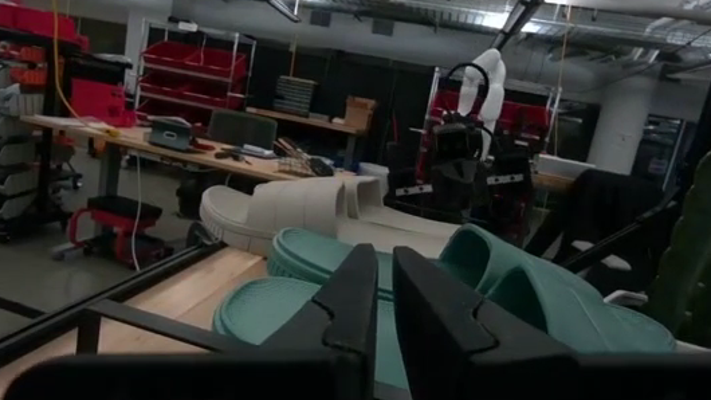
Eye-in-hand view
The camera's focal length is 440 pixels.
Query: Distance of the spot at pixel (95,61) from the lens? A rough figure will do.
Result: Approximately 3.0 meters.
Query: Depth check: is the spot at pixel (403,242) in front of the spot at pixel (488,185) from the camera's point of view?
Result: Yes.
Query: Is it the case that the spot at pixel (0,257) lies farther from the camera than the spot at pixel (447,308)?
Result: Yes.
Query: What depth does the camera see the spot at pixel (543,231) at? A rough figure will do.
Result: Approximately 2.5 meters.
